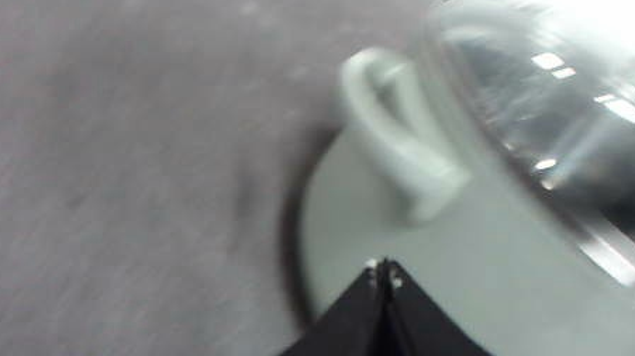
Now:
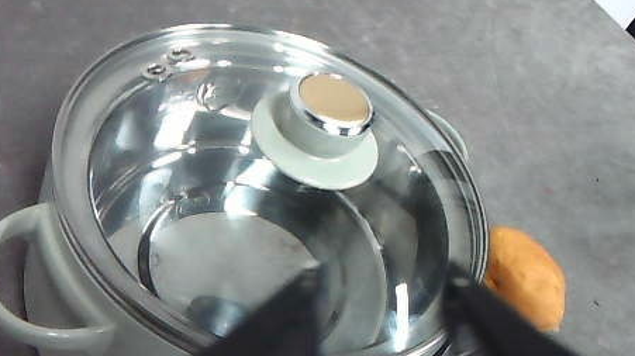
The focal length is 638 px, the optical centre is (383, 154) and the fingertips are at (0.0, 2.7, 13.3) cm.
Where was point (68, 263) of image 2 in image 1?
[431, 106]
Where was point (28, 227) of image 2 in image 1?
[389, 73]
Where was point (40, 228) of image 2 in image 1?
[400, 77]
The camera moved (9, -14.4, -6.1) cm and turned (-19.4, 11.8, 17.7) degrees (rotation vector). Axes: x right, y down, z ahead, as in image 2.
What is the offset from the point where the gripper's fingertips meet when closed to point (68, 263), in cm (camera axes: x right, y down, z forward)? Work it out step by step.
Same point in image 1: (431, 106)
Lens distortion: small
Without the rotation = (431, 106) rotated by (19.4, -11.8, -17.7) degrees = (244, -117)
Parallax in y = -117 - 263 = -380 px
Pixels from centre = -117 - 154 = -271 px
Depth = (focal length * move down - pixels from centre * move ahead) / parallax = (638 * (-14.4) - (-271) * (-6.1)) / (-380) = (-9187.2 - 1653.1) / (-380) = -10840.3 / (-380) = 28.5 cm
Right of the camera = (x - centre x) * depth / focal length = (68 - 383) * 28.5 / 638 = -14.1 cm
Down from the camera = (y - centre y) * depth / focal length = (263 - 154) * 28.5 / 638 = 4.9 cm
From the fingertips = (right, down, depth) - fingertips = (-14.1, 4.9, 28.5) - (0.0, 2.7, 13.3) = (-14.1, 2.2, 15.2) cm
Between the fingers? no
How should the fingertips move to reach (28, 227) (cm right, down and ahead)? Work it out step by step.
Same point in image 1: (389, 73)
Lens distortion: small
Without the rotation = (389, 73) rotated by (19.4, -11.8, -17.7) degrees = (185, -144)
Parallax in y = -144 - 227 = -371 px
Pixels from centre = -144 - 154 = -298 px
Depth = (focal length * move down - pixels from centre * move ahead) / parallax = (638 * (-14.4) - (-298) * (-6.1)) / (-371) = (-9187.2 - 1817.8) / (-371) = -11005 / (-371) = 29.7 cm
Right of the camera: about -16.4 cm
Down from the camera: about 3.4 cm
From the fingertips = (right, down, depth) - fingertips = (-16.4, 3.4, 29.7) - (0.0, 2.7, 13.3) = (-16.4, 0.7, 16.4) cm
Between the fingers? no
